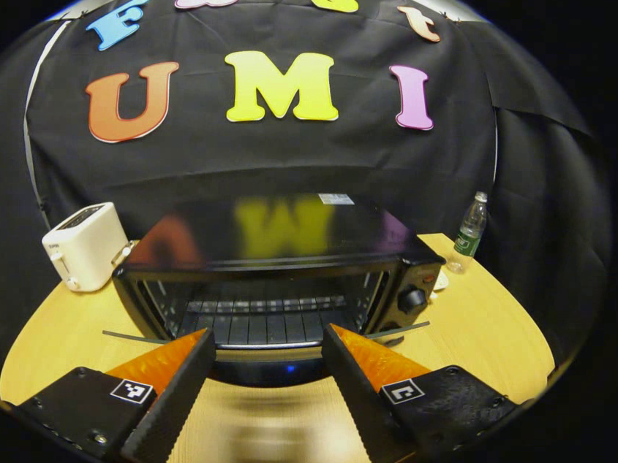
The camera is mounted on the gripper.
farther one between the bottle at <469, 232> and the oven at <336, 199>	The bottle
